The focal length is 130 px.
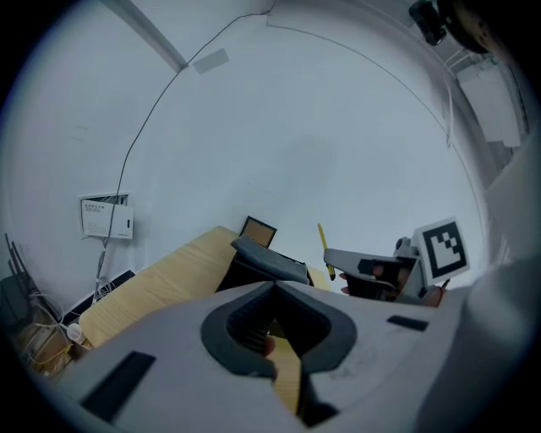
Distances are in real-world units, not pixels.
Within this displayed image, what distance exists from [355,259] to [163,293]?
349mm

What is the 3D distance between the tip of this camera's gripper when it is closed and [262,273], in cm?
22.8

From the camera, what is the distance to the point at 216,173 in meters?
0.556

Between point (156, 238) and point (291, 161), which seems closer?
point (291, 161)

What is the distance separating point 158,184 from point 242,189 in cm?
50.1

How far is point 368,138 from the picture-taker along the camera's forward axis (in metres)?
0.489

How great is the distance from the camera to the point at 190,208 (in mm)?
590

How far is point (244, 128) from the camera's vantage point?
51.5cm

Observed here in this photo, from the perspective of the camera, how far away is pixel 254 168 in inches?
21.57

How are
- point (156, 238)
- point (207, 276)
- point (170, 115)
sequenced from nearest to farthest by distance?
1. point (207, 276)
2. point (170, 115)
3. point (156, 238)

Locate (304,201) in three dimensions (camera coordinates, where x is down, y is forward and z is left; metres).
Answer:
(-0.069, 0.565, -0.149)

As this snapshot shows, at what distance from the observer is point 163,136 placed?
0.510 m

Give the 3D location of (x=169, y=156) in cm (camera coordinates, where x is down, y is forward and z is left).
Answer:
(-32.1, 53.8, 54.7)

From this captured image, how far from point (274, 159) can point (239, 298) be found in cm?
55.7

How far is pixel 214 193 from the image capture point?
573 mm

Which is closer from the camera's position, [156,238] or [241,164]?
[241,164]

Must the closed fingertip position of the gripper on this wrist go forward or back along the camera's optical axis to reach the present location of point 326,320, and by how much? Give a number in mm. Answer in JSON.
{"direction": "back", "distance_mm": 58}

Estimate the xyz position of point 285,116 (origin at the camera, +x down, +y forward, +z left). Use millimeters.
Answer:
(-464, 497, -62)

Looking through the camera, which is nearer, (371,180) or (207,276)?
(207,276)

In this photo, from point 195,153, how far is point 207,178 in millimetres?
149

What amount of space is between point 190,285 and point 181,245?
501 mm

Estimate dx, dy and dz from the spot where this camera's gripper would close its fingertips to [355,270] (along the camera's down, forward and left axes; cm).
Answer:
(1.5, 3.0, -9.9)

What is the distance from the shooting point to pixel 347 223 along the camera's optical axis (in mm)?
570

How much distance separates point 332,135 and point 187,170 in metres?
0.726

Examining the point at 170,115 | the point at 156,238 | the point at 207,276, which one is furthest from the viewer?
the point at 156,238

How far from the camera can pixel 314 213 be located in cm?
57.2

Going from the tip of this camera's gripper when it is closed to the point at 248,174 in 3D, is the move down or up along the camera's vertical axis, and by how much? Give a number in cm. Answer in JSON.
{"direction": "up", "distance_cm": 24.4}
